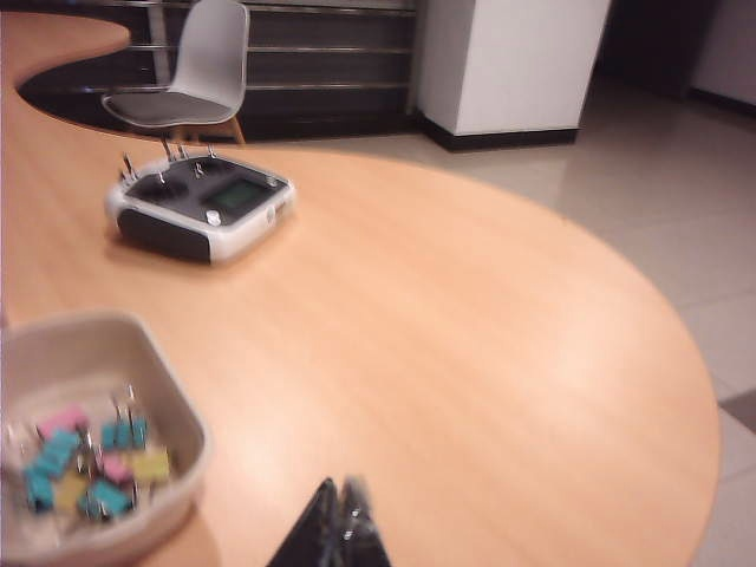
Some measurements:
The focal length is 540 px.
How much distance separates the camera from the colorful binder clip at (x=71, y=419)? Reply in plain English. Approximately 34.5 centimeters.
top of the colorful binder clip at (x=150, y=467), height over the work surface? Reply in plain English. Its top is 1.7 centimeters up.
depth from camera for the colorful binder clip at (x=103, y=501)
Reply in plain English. 28.5 centimeters or so.
